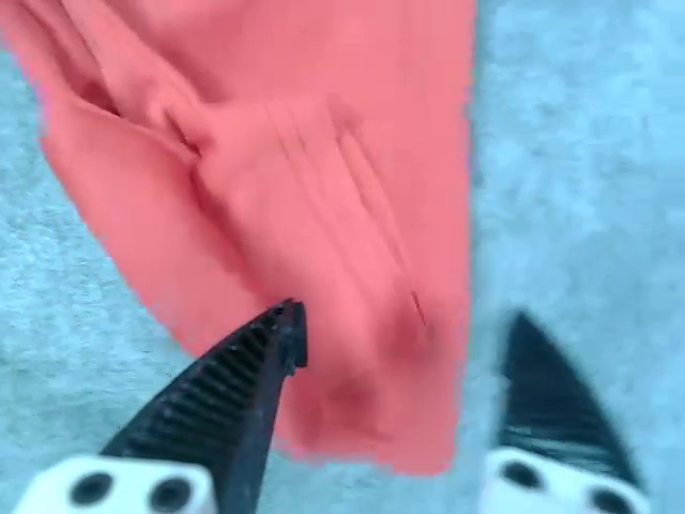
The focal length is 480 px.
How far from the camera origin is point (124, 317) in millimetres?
208

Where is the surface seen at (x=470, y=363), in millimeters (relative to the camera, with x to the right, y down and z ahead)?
(58, 49, 209)

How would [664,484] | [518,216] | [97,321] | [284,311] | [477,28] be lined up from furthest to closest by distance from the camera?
[664,484] → [97,321] → [518,216] → [477,28] → [284,311]

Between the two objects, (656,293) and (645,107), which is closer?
(645,107)

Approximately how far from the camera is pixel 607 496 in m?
0.073

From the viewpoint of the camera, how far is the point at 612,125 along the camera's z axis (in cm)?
16.0

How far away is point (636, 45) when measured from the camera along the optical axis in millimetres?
148

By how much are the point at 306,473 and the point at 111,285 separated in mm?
133

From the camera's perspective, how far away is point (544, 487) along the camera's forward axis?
0.241 ft

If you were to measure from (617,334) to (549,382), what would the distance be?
0.124 meters

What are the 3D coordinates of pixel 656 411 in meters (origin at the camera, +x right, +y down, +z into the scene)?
(0.146, 0.073, 0.221)

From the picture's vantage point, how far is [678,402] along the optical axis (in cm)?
21.7

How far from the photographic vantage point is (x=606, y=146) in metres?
0.164

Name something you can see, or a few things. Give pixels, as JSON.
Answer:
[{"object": "red shirt", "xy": [278, 162]}]

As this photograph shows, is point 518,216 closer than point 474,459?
Yes

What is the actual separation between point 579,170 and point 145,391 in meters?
0.204

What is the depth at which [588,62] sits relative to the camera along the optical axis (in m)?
0.151

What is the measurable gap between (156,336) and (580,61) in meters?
0.191
